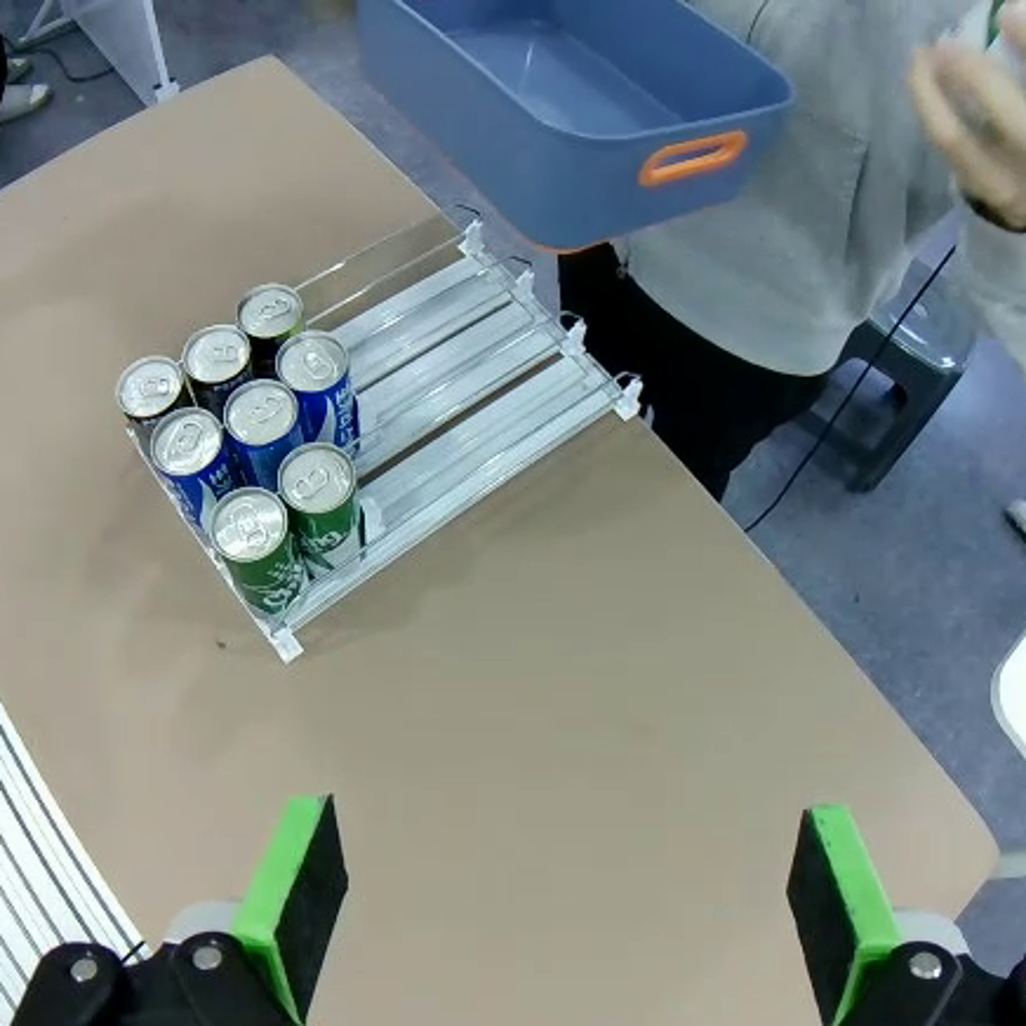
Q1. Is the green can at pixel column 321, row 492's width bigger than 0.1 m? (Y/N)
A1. N

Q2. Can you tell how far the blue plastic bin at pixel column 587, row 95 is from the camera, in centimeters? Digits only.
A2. 55.2

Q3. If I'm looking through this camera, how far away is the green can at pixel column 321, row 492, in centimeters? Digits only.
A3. 53.5

